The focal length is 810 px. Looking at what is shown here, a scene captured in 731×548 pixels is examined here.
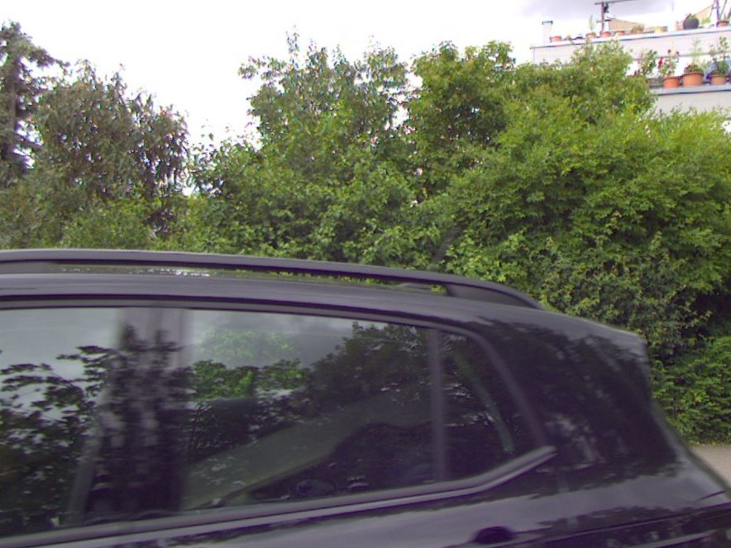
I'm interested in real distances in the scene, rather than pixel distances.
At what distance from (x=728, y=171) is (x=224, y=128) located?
5.61 meters

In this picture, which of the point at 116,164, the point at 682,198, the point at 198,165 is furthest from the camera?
the point at 116,164

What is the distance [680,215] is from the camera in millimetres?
8535

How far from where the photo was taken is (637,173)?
331 inches

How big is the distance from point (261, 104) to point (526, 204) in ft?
10.7

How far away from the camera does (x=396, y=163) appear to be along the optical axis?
996cm

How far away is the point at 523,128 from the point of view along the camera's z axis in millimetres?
8875

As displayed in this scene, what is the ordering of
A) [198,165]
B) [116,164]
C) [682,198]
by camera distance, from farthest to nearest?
[116,164] → [198,165] → [682,198]

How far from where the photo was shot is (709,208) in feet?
30.0

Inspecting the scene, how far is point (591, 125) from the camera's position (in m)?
9.88

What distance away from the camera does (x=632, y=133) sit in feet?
29.1

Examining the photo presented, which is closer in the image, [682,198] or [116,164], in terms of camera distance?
[682,198]

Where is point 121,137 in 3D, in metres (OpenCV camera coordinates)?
(-3.88, -2.07, 12.84)

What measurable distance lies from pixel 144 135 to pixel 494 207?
6.11m

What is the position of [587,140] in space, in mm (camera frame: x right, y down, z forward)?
(2327, -1337, 8643)

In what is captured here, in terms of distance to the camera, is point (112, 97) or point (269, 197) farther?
point (112, 97)

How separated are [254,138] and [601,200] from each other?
4948 mm

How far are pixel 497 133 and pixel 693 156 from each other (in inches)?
80.0

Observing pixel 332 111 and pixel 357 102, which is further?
pixel 332 111

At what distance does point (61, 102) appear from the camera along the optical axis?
11610mm

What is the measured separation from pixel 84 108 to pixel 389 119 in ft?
16.4

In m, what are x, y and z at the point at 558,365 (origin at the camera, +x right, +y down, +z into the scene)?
(0.57, 0.26, 2.40)

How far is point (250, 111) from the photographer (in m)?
9.54
